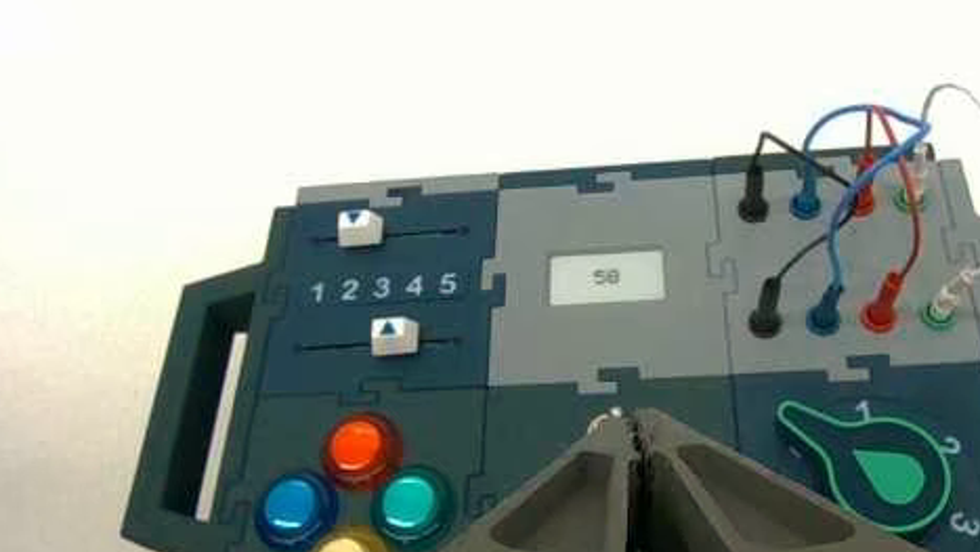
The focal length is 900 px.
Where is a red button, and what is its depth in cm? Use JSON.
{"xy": [361, 452], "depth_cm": 34.9}
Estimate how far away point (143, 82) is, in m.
0.606
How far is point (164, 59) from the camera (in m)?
0.615
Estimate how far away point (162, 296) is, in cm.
51.6
